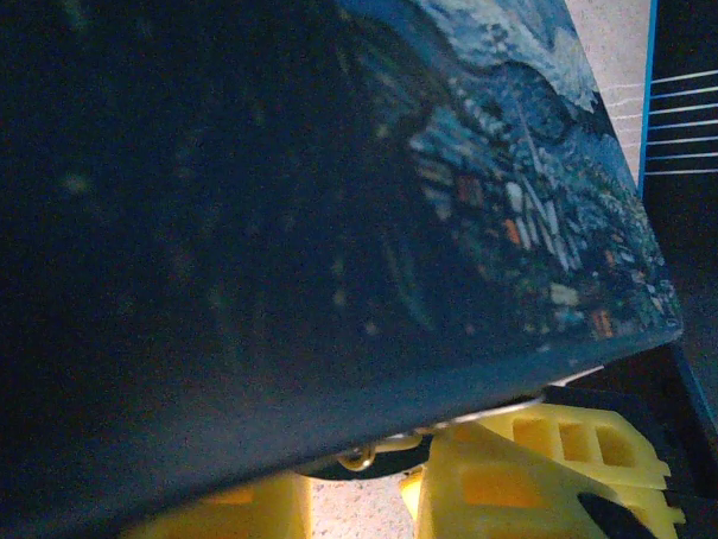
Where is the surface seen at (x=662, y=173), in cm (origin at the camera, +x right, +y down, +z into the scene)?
(37.8, -11.9, 57.1)

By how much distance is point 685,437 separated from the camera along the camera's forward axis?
0.454 ft

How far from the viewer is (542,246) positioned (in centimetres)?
7.0

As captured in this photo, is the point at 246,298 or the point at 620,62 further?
the point at 620,62

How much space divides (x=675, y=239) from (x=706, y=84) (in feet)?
0.594

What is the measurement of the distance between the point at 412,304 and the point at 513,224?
2.4cm

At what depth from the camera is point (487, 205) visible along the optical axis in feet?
0.211

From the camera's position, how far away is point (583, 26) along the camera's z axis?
1.187ft

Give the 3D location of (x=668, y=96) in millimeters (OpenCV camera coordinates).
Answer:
(379, -211, 561)

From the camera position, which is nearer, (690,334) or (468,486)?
(468,486)

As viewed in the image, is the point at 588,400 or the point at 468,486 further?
the point at 588,400

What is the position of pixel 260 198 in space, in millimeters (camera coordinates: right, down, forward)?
(-10, -7, 45)

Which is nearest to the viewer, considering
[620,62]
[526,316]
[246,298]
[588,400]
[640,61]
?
[246,298]

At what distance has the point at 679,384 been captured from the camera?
0.144m

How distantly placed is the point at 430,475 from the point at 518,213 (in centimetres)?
4.2

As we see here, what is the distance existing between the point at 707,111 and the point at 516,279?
0.637 meters

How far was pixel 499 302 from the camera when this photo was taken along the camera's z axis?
6.1cm

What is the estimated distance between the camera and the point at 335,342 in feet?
0.151

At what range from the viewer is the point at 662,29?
560mm

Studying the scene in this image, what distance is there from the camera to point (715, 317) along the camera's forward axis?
54.7cm

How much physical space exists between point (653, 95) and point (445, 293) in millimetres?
663

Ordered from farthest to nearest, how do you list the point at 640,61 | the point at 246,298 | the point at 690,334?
1. the point at 690,334
2. the point at 640,61
3. the point at 246,298

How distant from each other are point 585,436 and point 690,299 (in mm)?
557
